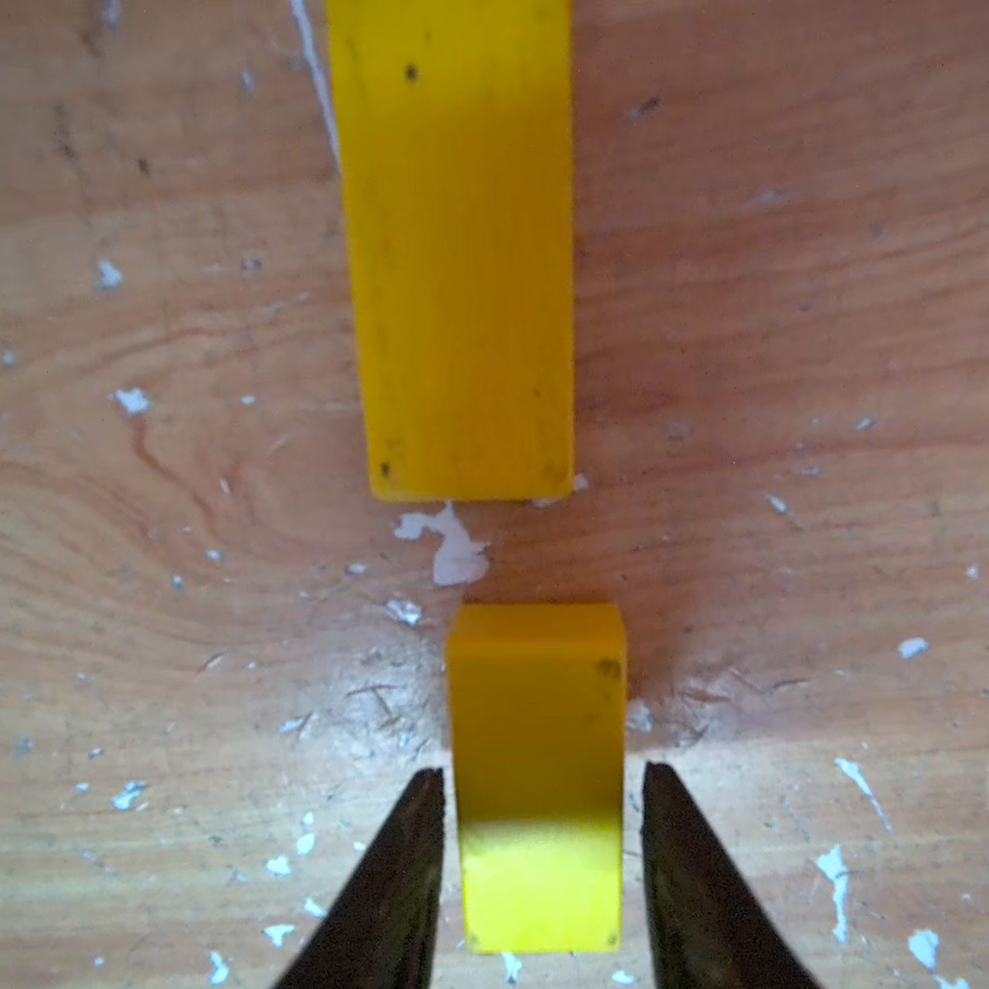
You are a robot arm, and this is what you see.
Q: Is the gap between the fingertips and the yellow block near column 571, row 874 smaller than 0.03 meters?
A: yes
